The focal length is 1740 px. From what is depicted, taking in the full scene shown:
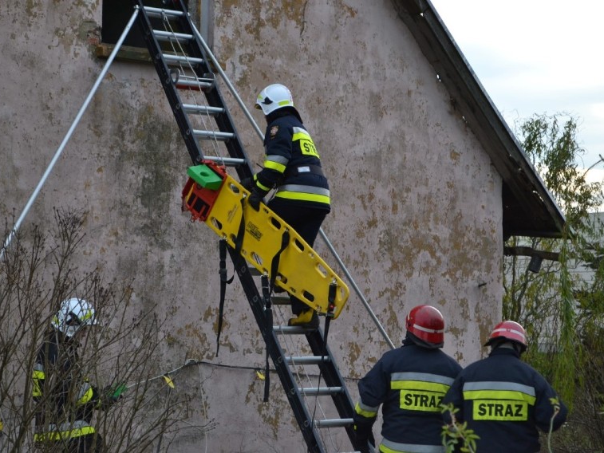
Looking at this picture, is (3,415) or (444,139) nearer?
(3,415)

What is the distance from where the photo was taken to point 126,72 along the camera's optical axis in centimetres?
1670

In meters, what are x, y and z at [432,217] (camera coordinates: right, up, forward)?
(1.49, 0.11, 19.99)

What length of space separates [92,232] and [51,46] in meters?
1.75

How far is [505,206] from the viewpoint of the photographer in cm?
2263

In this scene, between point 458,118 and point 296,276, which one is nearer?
point 296,276

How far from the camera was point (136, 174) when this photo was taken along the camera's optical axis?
16701mm

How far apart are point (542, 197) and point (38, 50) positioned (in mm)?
7843

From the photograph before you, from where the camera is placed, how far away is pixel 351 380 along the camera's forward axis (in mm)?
18724

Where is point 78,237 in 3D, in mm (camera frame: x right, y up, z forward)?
(-2062, -99, 16090)

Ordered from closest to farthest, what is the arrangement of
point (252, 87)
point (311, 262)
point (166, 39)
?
point (311, 262) < point (166, 39) < point (252, 87)

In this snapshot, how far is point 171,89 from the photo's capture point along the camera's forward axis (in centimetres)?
1422

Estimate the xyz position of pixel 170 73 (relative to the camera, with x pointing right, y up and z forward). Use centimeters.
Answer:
(-108, 125, 1430)

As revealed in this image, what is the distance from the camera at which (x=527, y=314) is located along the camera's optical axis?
3465 centimetres

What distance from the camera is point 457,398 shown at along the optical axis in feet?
37.1

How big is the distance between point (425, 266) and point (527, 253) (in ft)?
13.3

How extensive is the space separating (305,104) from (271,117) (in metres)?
5.52

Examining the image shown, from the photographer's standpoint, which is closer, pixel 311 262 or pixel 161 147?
pixel 311 262

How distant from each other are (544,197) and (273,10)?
16.3 ft

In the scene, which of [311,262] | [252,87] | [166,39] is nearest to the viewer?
[311,262]

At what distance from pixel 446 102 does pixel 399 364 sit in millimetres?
9145

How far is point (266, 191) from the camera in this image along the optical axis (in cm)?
1251

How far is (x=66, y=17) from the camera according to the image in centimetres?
1618
